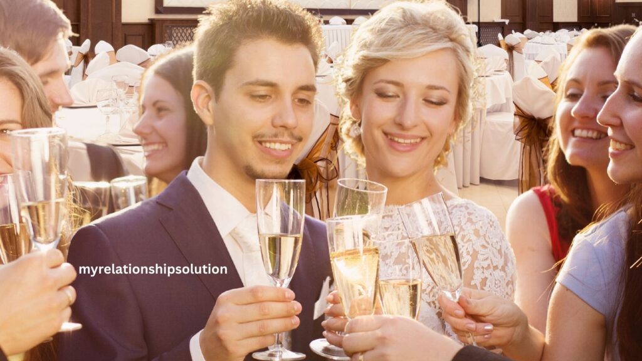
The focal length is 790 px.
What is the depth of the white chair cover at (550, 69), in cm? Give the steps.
Opposite edges: (544, 59), (555, 79)
True size: about 24.3 cm
Apparent size = sqrt((555 - 544)^2 + (79 - 59)^2) = 23 px
Depth = focal length * true size / apparent size = 790 * 24.3 / 23 = 834.7 cm
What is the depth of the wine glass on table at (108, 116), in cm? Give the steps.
Opposite edges: (106, 88), (111, 137)
True size: about 22.9 cm
Apparent size = sqrt((111 - 106)^2 + (137 - 88)^2) = 49 px
Depth = focal length * true size / apparent size = 790 * 22.9 / 49 = 369.2 cm
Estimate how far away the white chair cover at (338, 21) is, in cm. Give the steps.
Opposite edges: (328, 21), (346, 21)
True size: about 26.7 cm
Apparent size = 346 - 328 = 18 px
Depth = focal length * true size / apparent size = 790 * 26.7 / 18 = 1171.8 cm
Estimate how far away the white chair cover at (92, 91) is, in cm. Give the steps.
Opposite edges: (71, 96), (115, 86)
True size: about 28.9 cm
Apparent size = sqrt((115 - 71)^2 + (96 - 86)^2) = 45 px
Depth = focal length * true size / apparent size = 790 * 28.9 / 45 = 507.4 cm
